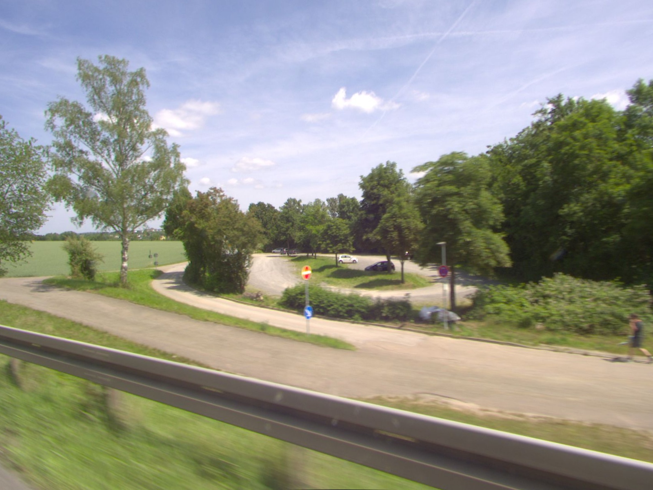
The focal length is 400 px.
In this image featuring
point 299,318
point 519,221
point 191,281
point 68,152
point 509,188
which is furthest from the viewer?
point 191,281

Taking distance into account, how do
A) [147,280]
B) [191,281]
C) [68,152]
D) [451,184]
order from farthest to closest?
1. [147,280]
2. [191,281]
3. [68,152]
4. [451,184]

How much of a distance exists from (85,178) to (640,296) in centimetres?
3374

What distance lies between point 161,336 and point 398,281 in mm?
26696

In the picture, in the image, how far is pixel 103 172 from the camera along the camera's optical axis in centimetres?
2548

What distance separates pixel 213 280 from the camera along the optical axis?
36297 millimetres

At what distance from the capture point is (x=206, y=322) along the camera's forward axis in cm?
1941

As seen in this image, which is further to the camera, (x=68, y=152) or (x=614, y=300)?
(x=68, y=152)

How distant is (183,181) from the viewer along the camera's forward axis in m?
31.4

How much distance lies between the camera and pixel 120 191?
25.6m

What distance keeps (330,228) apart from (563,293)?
3786 cm

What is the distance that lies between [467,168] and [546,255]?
20389 millimetres

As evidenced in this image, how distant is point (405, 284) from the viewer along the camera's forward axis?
36.9m

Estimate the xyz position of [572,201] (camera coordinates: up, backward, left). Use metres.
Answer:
(2.98, -28.23, -17.62)

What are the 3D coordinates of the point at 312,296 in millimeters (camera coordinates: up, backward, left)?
(-3052, -24728, 851)

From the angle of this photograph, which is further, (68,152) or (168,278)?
(168,278)

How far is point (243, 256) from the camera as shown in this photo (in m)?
33.5

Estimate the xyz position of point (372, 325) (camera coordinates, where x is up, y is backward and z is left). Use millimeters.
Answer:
(-4163, -21349, -2458)

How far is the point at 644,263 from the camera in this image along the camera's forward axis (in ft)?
79.5

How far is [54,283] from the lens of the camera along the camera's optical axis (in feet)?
99.5

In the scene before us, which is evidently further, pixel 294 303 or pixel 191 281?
pixel 191 281

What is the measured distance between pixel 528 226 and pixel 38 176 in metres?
47.6

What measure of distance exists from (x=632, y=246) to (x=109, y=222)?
3464 centimetres
